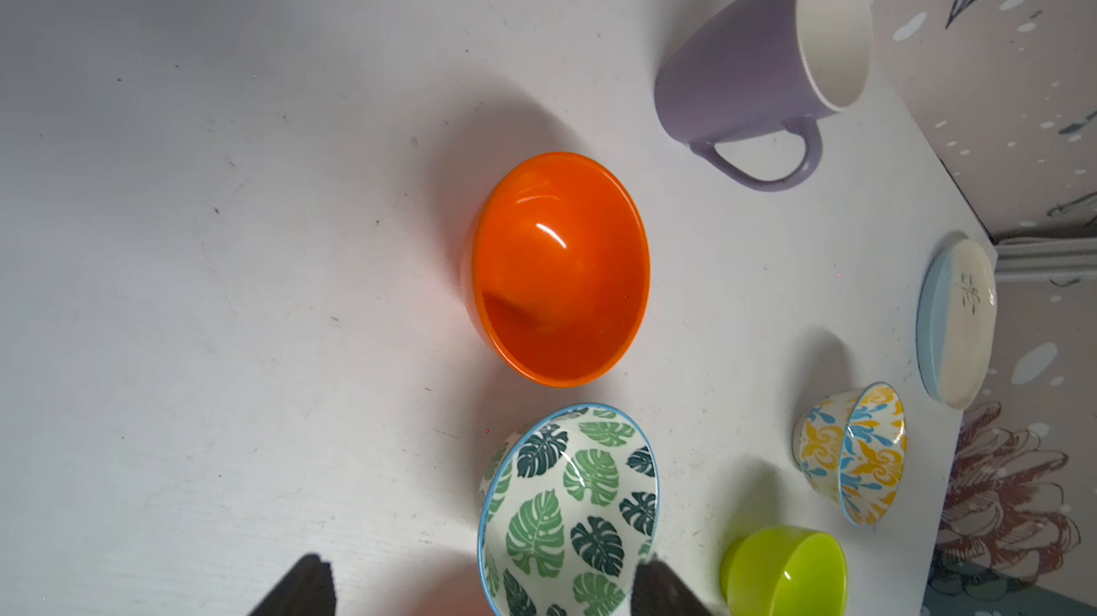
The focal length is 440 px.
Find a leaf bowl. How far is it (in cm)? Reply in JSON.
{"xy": [571, 482], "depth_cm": 28.5}
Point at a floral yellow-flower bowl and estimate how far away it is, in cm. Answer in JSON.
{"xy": [837, 430], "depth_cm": 37.1}
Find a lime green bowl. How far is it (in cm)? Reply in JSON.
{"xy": [785, 569], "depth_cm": 32.4}
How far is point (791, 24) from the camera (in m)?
0.230
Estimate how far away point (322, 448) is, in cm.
22.6
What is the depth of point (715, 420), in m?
0.371
